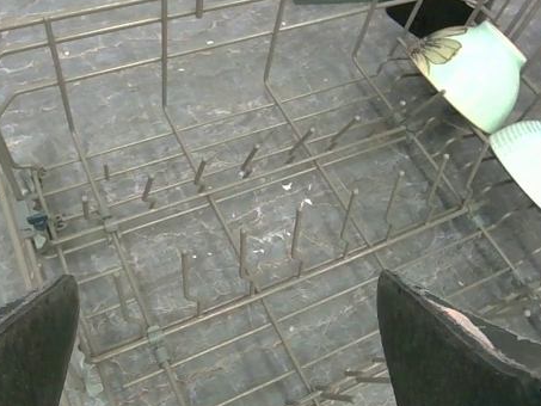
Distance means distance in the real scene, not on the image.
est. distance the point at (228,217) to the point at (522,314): 11.1 inches
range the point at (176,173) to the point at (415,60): 9.6 inches
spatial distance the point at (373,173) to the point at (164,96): 8.7 inches
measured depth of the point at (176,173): 19.3 inches
